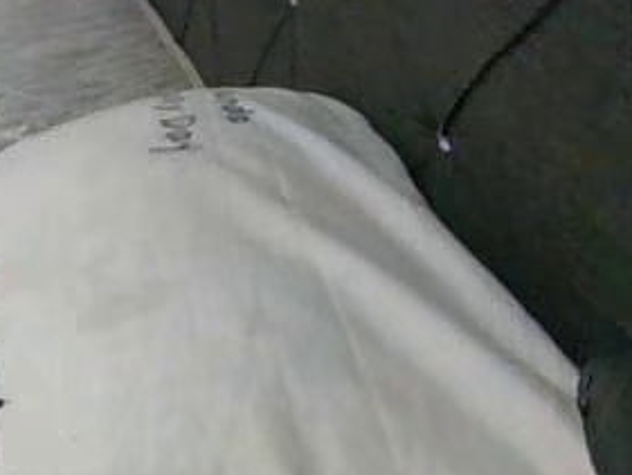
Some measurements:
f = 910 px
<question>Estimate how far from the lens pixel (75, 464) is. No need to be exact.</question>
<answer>35 centimeters</answer>
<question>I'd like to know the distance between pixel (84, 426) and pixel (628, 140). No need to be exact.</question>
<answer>26 centimeters</answer>
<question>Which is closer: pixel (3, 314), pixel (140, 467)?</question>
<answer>pixel (140, 467)</answer>
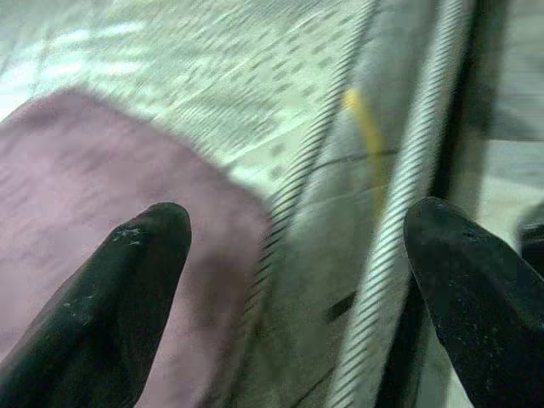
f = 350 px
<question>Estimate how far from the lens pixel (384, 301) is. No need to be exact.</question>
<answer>20 centimeters</answer>
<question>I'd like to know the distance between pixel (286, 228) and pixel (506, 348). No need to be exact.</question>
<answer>11 centimeters</answer>
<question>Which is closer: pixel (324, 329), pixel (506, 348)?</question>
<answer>pixel (506, 348)</answer>
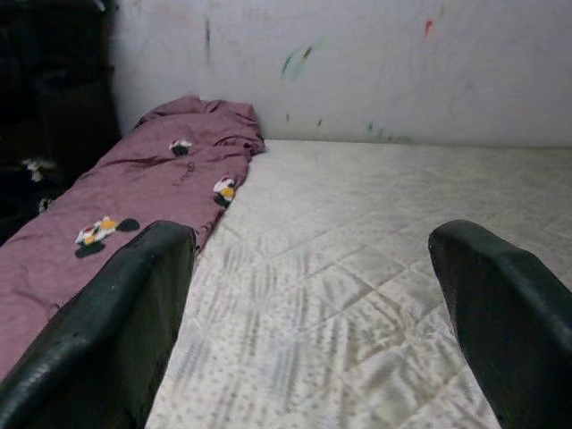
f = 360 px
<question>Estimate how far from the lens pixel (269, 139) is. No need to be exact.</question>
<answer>132 centimeters</answer>
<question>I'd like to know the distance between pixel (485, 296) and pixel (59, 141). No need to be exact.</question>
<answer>127 centimeters</answer>
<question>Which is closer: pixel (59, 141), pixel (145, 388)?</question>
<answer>pixel (145, 388)</answer>
